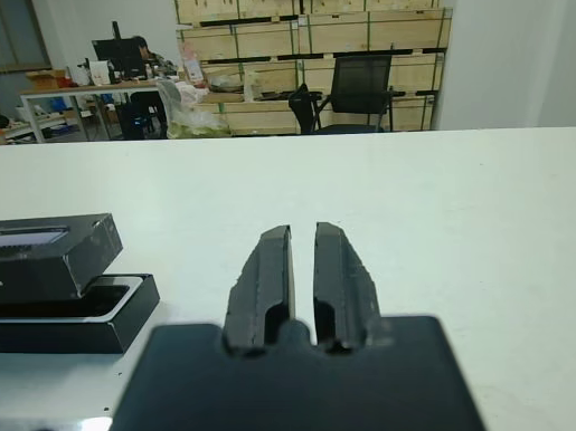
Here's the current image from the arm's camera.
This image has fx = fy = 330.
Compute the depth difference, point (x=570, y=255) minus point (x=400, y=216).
approximately -0.082 m
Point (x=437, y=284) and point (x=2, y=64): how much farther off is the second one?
approximately 4.922 m
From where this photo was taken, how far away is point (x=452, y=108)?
approximately 2.440 m
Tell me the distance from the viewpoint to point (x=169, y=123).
approximately 2.584 m
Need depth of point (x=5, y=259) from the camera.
approximately 0.169 m
